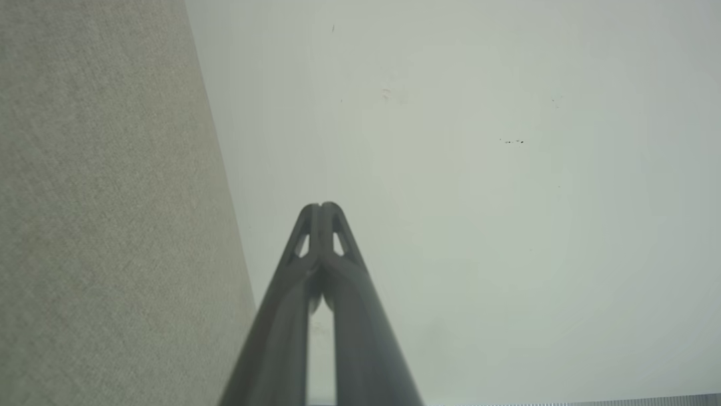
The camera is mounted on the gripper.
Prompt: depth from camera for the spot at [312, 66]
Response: Roughly 54.0 centimeters from the viewpoint.

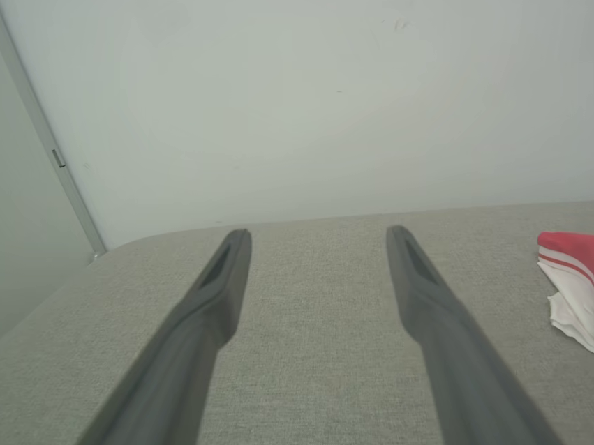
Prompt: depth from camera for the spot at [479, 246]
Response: Roughly 35.8 centimeters from the viewpoint.

